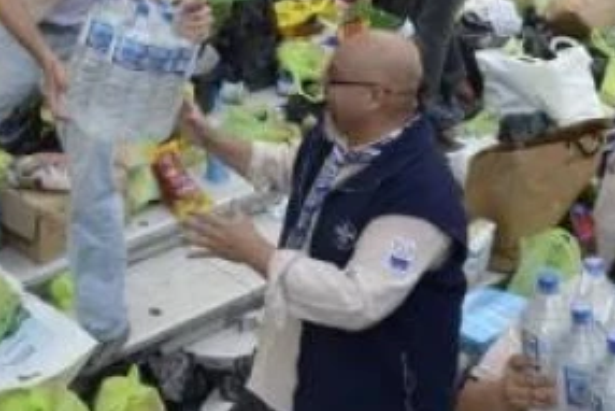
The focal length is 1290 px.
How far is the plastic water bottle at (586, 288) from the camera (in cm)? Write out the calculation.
Edge pixels: (597, 256), (597, 321)
Real size: about 11.8 cm
Size in pixels = 321 - 256 = 65 px
Distance from the camera = focal length * real size / size in pixels = 1290 * 11.8 / 65 = 234.2 cm
